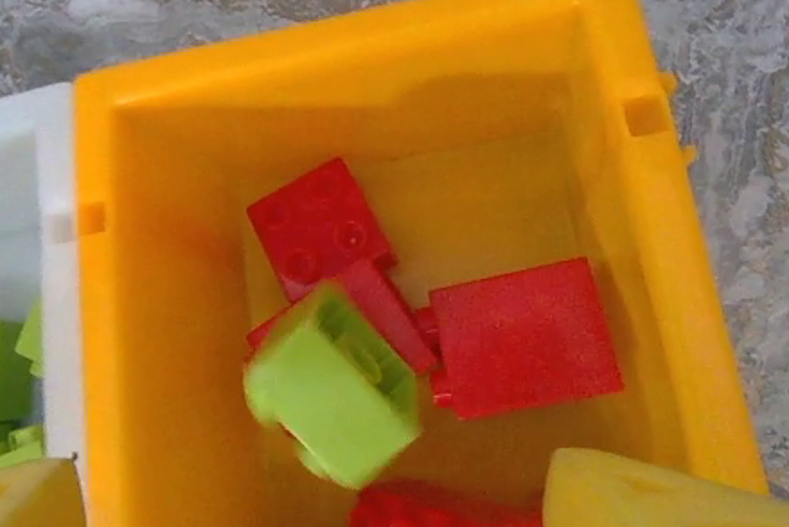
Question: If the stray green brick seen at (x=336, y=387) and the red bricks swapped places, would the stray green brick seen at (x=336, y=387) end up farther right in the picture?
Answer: yes

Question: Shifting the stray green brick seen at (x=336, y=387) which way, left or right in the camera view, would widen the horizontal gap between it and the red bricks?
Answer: left

